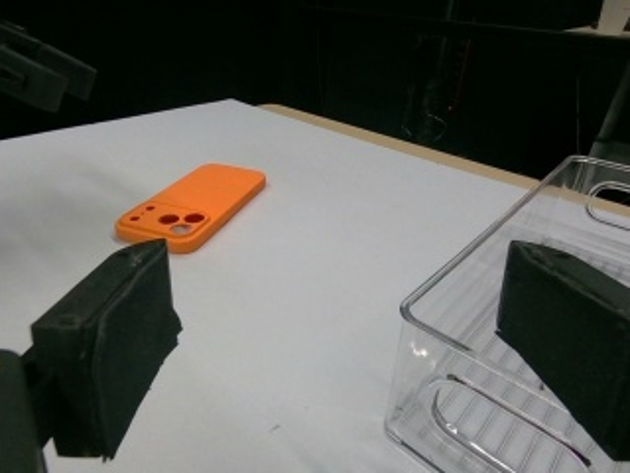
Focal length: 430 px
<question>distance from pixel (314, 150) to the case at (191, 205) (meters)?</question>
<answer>0.214</answer>
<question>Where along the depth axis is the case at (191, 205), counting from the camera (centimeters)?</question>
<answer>36.3</answer>
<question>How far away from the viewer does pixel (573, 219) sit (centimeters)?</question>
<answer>35.0</answer>
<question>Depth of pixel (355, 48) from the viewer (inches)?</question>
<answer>65.2</answer>
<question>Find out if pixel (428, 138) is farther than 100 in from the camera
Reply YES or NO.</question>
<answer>NO</answer>
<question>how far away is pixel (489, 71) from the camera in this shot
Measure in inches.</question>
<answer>71.7</answer>
